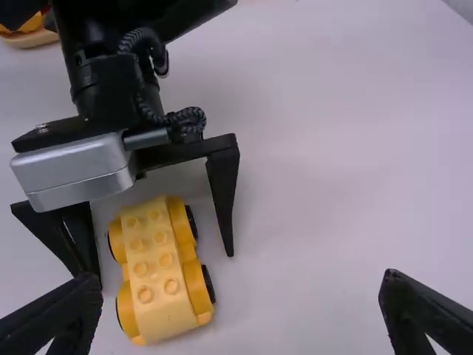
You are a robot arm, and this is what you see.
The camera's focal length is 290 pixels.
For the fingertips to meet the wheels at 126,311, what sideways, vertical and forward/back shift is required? left by 6.8 centimeters, down by 7.5 centimeters, forward by 5.2 centimeters
